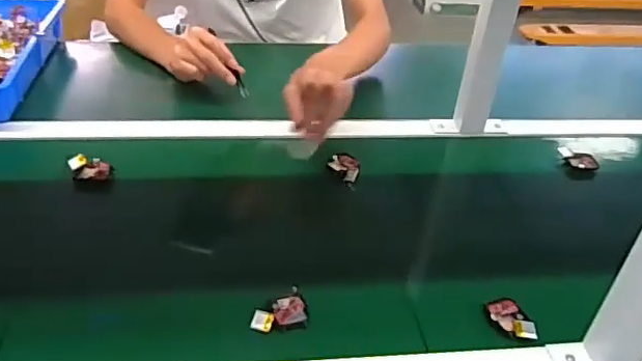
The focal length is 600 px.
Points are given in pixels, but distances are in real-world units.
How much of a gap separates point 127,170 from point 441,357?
82.6cm

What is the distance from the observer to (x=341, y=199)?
1356mm

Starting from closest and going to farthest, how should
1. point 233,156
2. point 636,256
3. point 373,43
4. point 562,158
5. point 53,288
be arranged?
point 636,256 < point 53,288 < point 562,158 < point 373,43 < point 233,156

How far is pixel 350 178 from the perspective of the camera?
79.5 centimetres

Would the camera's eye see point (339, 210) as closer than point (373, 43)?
No

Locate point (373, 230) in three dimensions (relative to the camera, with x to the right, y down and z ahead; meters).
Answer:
(0.119, 0.113, 1.341)

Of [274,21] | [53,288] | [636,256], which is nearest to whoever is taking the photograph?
[636,256]

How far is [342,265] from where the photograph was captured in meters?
1.378

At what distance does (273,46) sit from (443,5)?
180.6 centimetres

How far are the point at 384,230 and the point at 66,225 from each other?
2.423 feet

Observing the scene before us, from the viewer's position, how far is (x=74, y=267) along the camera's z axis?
30.52 inches

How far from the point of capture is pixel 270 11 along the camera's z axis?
3.764 ft

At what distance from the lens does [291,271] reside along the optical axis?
1.405 m

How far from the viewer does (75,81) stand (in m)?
1.048

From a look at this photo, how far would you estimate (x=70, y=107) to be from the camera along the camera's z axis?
1.043 m

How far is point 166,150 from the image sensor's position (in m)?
1.237

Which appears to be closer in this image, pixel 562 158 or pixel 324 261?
pixel 562 158

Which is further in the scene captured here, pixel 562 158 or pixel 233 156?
pixel 233 156

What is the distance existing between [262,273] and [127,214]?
618 mm

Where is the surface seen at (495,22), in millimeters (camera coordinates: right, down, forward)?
(236, -214, 812)

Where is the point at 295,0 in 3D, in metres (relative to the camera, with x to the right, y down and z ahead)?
(-0.050, -0.348, 1.159)

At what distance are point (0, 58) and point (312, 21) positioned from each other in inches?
22.27

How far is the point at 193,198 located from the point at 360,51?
56.3 centimetres
